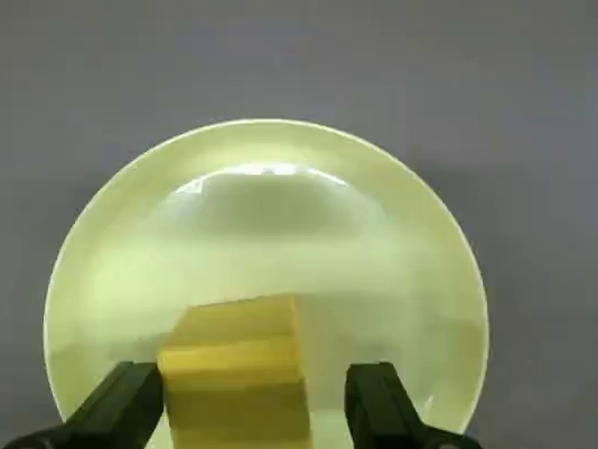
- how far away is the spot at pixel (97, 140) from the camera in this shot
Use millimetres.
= 187
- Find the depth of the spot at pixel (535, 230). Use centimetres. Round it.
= 20
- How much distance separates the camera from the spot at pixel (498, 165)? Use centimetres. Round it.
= 20
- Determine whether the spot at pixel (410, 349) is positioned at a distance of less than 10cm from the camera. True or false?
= False
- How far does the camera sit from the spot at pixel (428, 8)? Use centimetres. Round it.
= 19
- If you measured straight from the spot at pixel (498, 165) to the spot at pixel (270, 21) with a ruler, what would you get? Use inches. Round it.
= 5
